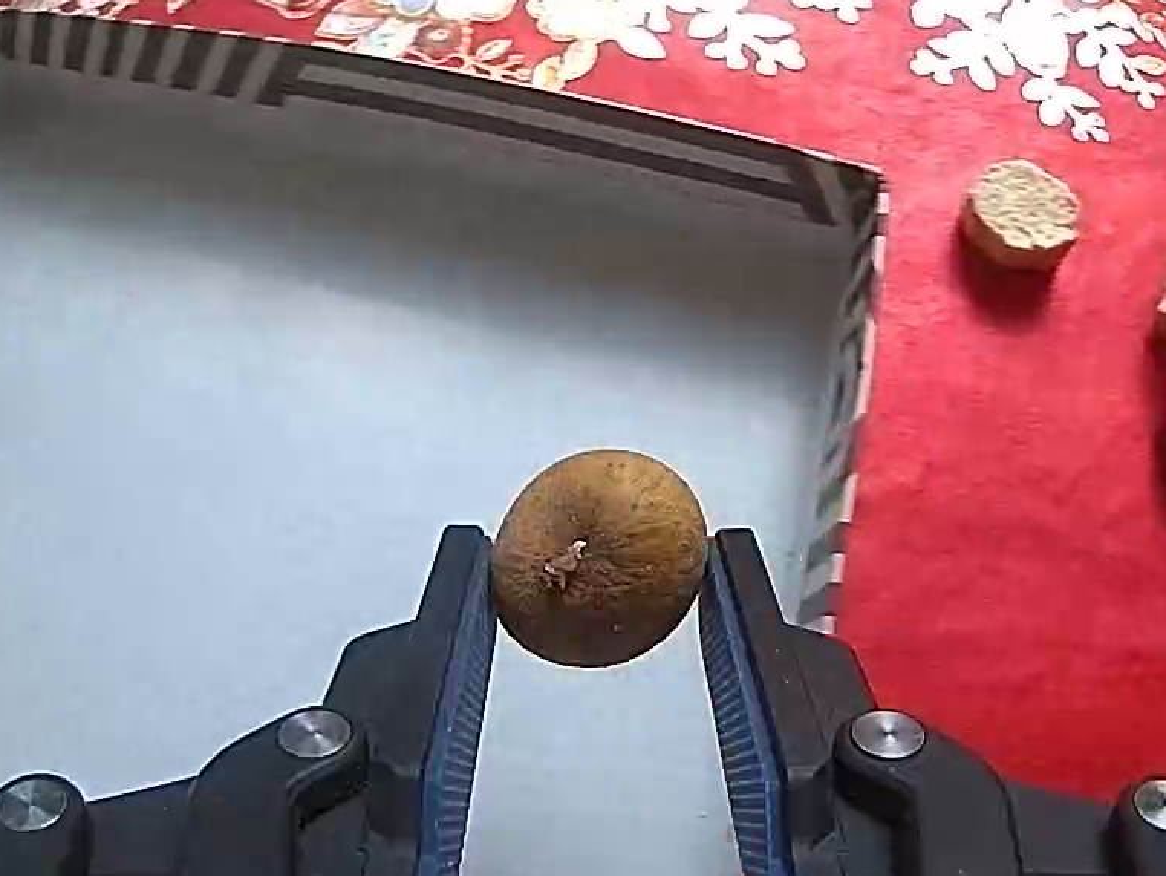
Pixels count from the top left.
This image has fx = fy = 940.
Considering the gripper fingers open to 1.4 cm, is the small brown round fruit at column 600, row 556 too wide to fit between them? Yes
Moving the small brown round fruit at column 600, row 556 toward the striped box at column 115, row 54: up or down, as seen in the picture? Up
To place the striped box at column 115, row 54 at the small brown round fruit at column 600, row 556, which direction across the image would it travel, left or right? Right
